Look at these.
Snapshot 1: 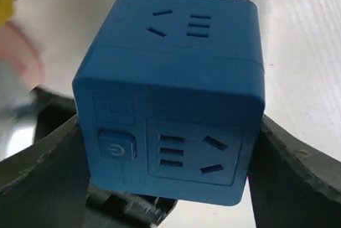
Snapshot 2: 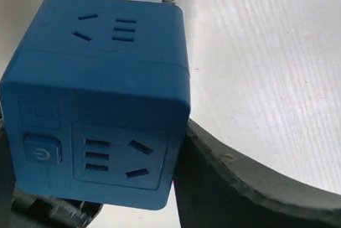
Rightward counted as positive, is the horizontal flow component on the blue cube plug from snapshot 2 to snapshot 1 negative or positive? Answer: positive
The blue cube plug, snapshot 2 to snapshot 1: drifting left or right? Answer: right
